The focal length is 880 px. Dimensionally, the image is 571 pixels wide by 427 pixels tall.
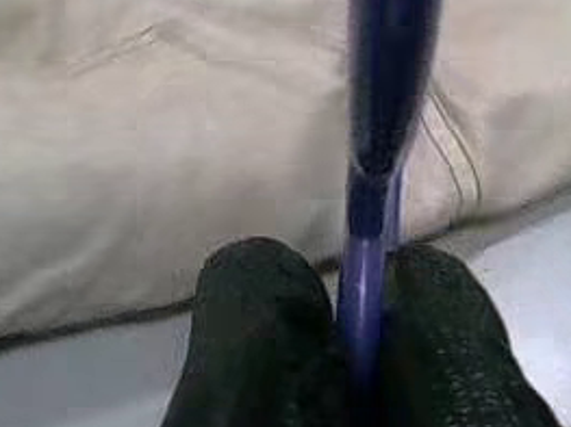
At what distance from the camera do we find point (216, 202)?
0.202 m

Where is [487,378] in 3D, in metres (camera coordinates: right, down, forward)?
(0.016, 0.013, 0.068)

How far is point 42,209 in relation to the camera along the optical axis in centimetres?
18.4

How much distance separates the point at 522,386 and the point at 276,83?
179mm

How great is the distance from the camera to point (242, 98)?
0.757 ft

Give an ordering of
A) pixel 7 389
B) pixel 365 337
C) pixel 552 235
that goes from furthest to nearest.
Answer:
pixel 552 235 → pixel 7 389 → pixel 365 337

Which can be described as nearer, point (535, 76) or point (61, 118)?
point (61, 118)

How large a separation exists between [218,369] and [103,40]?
0.207 meters

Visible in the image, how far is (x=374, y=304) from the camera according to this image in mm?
81

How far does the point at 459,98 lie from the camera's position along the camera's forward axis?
243 millimetres

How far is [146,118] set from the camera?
210mm

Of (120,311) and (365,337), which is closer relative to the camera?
(365,337)

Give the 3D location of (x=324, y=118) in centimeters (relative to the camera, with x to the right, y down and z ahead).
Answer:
(1.0, -2.4, 22.9)

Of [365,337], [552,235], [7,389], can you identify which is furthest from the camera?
[552,235]

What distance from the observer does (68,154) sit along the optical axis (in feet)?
0.618

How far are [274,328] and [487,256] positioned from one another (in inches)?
6.40

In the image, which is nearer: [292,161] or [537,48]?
[292,161]

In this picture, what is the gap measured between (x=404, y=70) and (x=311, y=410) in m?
0.027

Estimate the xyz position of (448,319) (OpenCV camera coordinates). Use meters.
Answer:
(0.014, 0.009, 0.076)

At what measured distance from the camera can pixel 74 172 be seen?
7.38 inches

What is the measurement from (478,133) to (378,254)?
0.160m

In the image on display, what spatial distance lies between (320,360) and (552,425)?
0.019 m

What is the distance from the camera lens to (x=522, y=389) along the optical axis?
69mm
